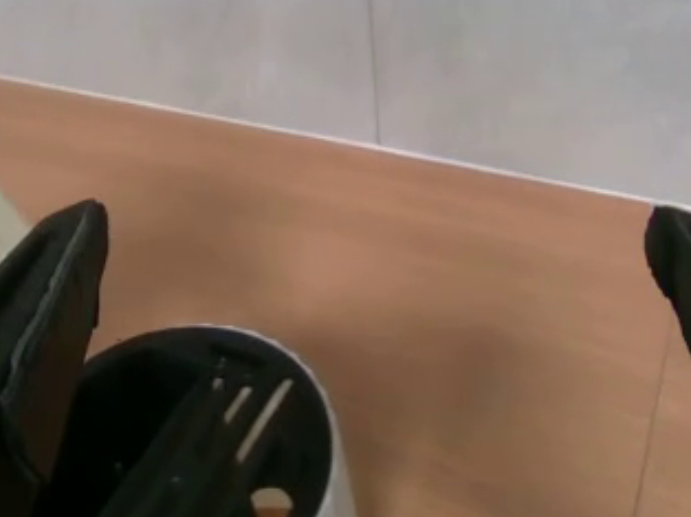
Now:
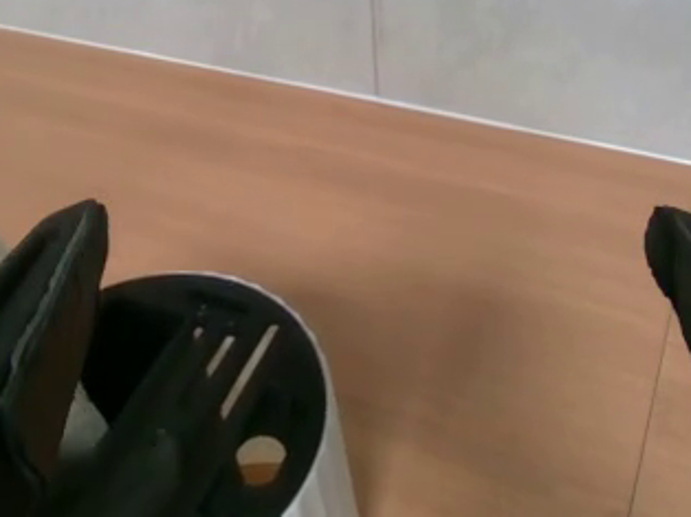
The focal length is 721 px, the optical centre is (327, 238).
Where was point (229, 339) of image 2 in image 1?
[246, 390]
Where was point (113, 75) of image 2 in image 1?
[125, 126]
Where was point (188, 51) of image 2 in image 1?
[197, 102]
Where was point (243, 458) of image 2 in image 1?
[257, 501]
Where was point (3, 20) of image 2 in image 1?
[19, 73]
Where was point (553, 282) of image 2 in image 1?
[551, 325]
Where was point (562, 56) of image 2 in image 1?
[556, 105]
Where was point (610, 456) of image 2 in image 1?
[609, 495]
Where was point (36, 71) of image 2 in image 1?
[51, 122]
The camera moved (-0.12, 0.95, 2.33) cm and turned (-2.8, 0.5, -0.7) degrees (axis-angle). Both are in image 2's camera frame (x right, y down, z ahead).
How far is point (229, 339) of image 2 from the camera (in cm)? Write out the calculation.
In image 1: (246, 390)
Lens distortion: small
With the camera's turn undone = (246, 390) rotated by (2.8, -0.5, 0.7) degrees = (239, 353)
Disparity in y = 353 - 339 = 14 px
Pixels from centre = 353 - 238 = 115 px
Depth = (focal length * move down - pixels from centre * move ahead) / disparity = (721 * 0.95 - 115 * 2.33) / 14 = (684.95 - 267.95) / 14 = 417 / 14 = 29.8 cm
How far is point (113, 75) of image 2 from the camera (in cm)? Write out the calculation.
In image 1: (125, 126)
Lens distortion: small
With the camera's turn undone = (125, 126) rotated by (2.8, -0.5, 0.7) degrees = (118, 87)
Disparity in y = 87 - 75 = 12 px
Pixels from centre = 87 - 238 = -151 px
Depth = (focal length * move down - pixels from centre * move ahead) / disparity = (721 * 0.95 - (-151) * 2.33) / 12 = (684.95 - (-351.83)) / 12 = 1036.78 / 12 = 86.4 cm
